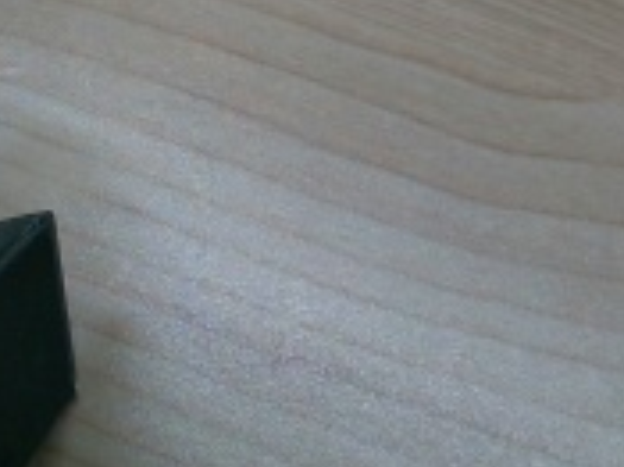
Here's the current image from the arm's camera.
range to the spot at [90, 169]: 11.9 cm
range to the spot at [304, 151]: 11.8 cm
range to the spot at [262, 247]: 11.4 cm
